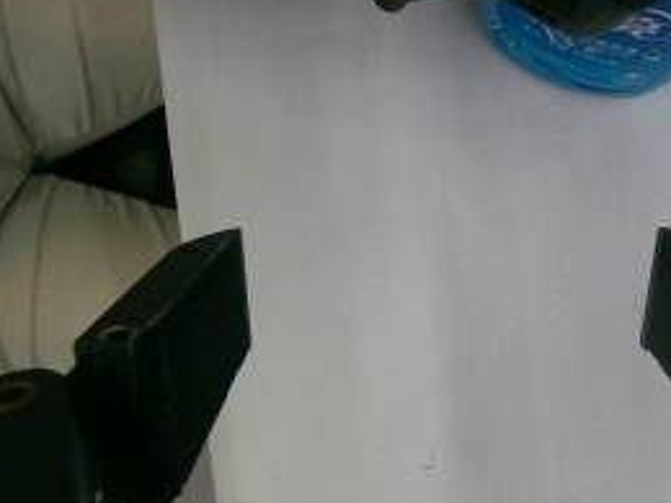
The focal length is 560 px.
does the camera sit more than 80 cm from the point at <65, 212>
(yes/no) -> no
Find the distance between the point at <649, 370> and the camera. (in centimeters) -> 24 cm
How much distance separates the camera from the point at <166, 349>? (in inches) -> 3 in
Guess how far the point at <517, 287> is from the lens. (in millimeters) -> 247 mm
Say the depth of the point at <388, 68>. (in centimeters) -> 26 cm
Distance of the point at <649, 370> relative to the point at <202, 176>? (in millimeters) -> 222 mm
